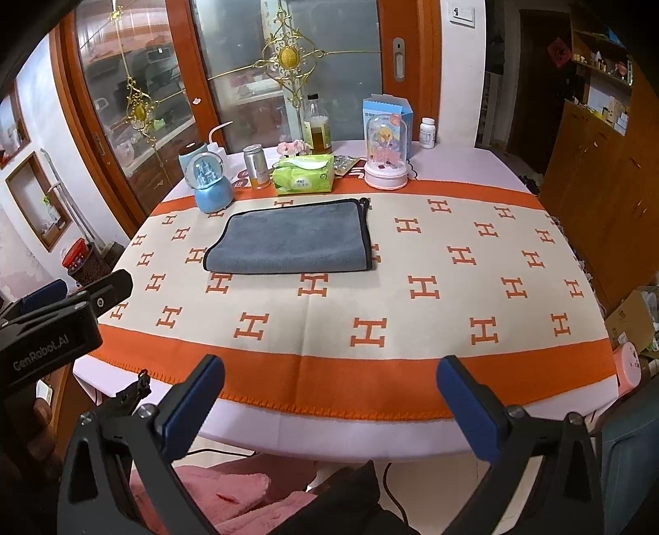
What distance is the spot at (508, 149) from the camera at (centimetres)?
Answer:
The camera is 235.6cm from the spot at (508, 149).
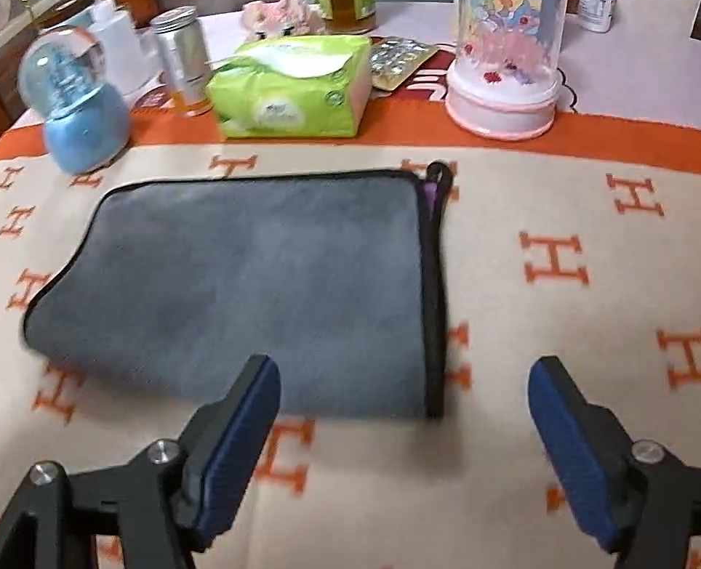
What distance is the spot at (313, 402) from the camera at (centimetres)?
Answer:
The camera is 23.4cm from the spot at (313, 402).
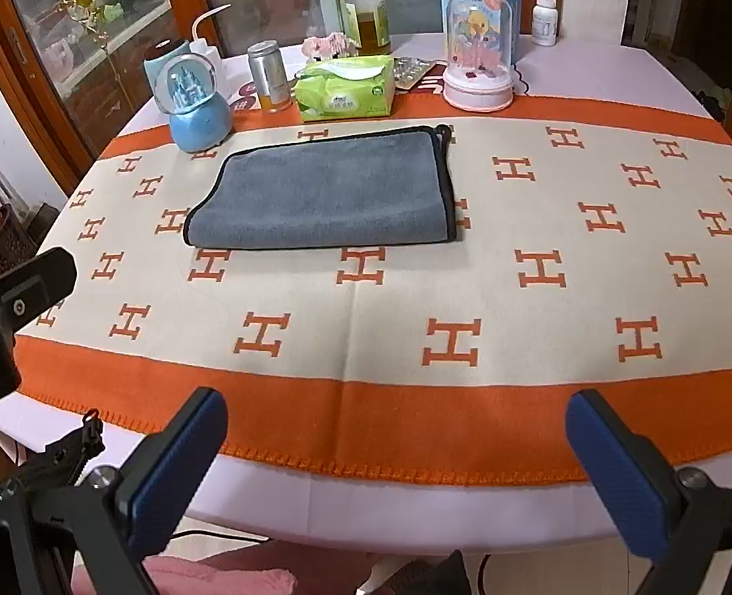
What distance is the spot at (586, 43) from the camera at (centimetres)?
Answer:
The camera is 64.9cm from the spot at (586, 43).
